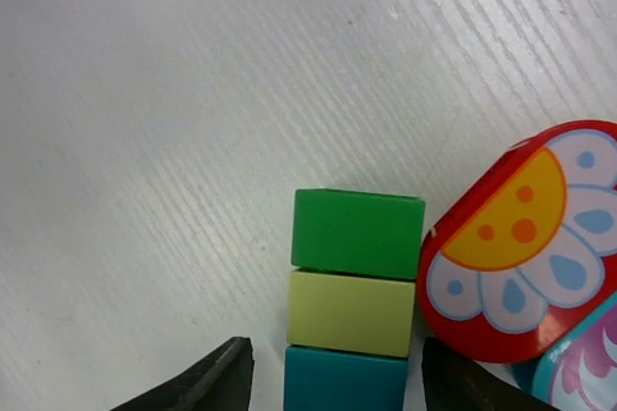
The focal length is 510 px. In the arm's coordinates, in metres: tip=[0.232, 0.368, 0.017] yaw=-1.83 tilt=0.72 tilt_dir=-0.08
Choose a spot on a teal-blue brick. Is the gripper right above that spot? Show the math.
Teal-blue brick: pixel (332, 386)
Spot straight below the gripper: (335, 349)
Offset right in the picture ≈ 0.003 m
Offset up in the picture ≈ -0.003 m
Picture right, in the arm's axes = (cos(yaw), sin(yaw)) = (cos(-1.83), sin(-1.83)) = (-0.256, -0.967)
Picture up, in the arm's axes = (-sin(yaw), cos(yaw)) = (0.967, -0.256)
Move = offset right * picture right + offset up * picture up = 0.003 * (-0.256, -0.967) + (-0.003) * (0.967, -0.256) = (-0.004, -0.002) m
Goal = tip + move = (0.232, 0.368) + (-0.004, -0.002) = (0.228, 0.366) m
Distance to move = sqrt((-0.004)^2 + (-0.002)^2) = 0.004 m
Lined up (within 0.02 m)? 0.004 < 0.02, so yes
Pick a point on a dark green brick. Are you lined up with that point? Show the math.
Dark green brick: pixel (366, 234)
Spot straight below the gripper: (335, 349)
Offset right in the picture ≈ 0.011 m
Offset up in the picture ≈ 0.035 m
Picture right, in the arm's axes = (cos(yaw), sin(yaw)) = (cos(-1.83), sin(-1.83)) = (-0.256, -0.967)
Picture up, in the arm's axes = (-sin(yaw), cos(yaw)) = (0.967, -0.256)
Move = offset right * picture right + offset up * picture up = 0.011 * (-0.256, -0.967) + 0.035 * (0.967, -0.256) = (0.031, -0.020) m
Goal = tip + move = (0.232, 0.368) + (0.031, -0.020) = (0.263, 0.348) m
Distance to move = sqrt(0.031^2 + (-0.020)^2) = 0.037 m
Lined up (within 0.02 m)? 0.037 >= 0.02, so no
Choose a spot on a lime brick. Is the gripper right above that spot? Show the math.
Lime brick: pixel (341, 313)
Spot straight below the gripper: (335, 349)
Offset right in the picture ≈ 0.005 m
Offset up in the picture ≈ 0.016 m
Picture right, in the arm's axes = (cos(yaw), sin(yaw)) = (cos(-1.83), sin(-1.83)) = (-0.256, -0.967)
Picture up, in the arm's axes = (-sin(yaw), cos(yaw)) = (0.967, -0.256)
Move = offset right * picture right + offset up * picture up = 0.005 * (-0.256, -0.967) + 0.016 * (0.967, -0.256) = (0.014, -0.009) m
Goal = tip + move = (0.232, 0.368) + (0.014, -0.009) = (0.246, 0.359) m
Distance to move = sqrt(0.014^2 + (-0.009)^2) = 0.017 m
Lined up (within 0.02 m)? 0.017 < 0.02, so yes
